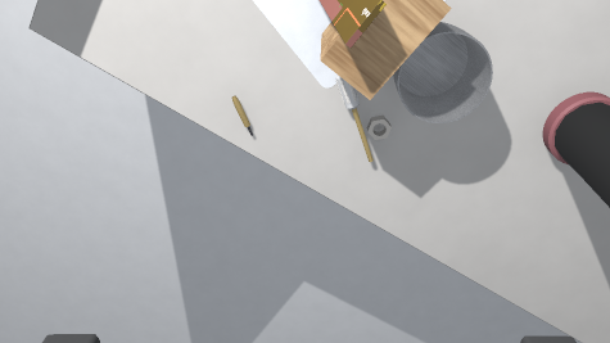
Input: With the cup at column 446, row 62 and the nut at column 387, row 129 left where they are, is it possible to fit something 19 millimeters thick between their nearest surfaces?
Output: yes
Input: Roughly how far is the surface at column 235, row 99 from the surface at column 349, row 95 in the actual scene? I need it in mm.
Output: 138
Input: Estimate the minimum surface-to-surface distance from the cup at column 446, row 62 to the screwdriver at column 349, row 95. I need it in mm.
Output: 45
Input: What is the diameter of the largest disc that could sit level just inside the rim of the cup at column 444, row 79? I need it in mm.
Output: 91
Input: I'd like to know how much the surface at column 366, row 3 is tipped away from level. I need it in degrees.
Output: 75
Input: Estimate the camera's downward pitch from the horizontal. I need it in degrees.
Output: 62
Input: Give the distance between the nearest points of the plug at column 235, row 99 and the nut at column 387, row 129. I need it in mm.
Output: 143
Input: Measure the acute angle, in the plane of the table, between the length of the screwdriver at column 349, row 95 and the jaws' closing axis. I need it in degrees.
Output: 70
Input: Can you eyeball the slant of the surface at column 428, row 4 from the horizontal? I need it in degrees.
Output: 0
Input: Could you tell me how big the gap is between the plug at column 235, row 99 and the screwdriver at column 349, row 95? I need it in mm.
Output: 119
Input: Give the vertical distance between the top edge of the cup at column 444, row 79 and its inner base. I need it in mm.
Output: 73
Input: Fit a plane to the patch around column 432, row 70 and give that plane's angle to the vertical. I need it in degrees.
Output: 90
